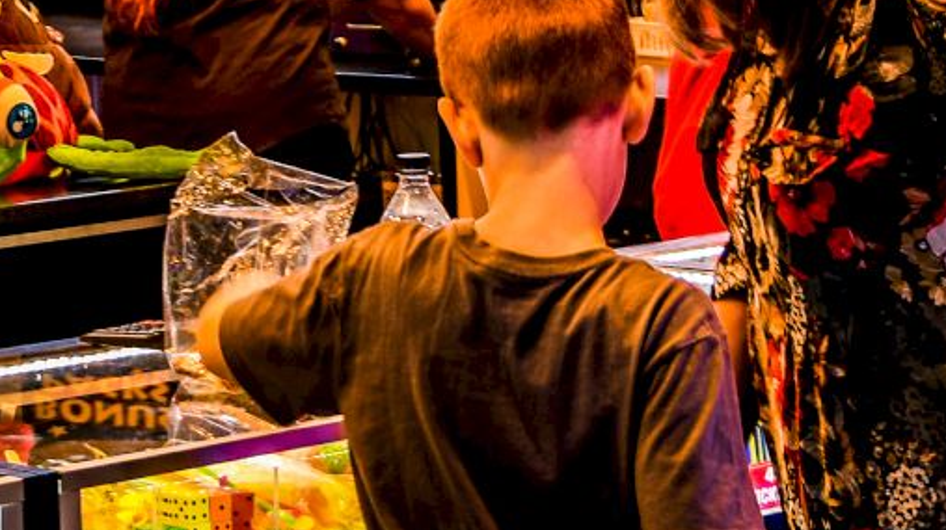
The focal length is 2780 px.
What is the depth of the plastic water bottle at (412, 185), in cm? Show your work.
Edges: (420, 152), (421, 225)
Actual size ≈ 8.1 cm
Apparent size = sqrt((421 - 420)^2 + (225 - 152)^2) = 73 px
Distance from the camera = focal length * actual size / apparent size = 2780 * 8.1 / 73 = 308.5 cm
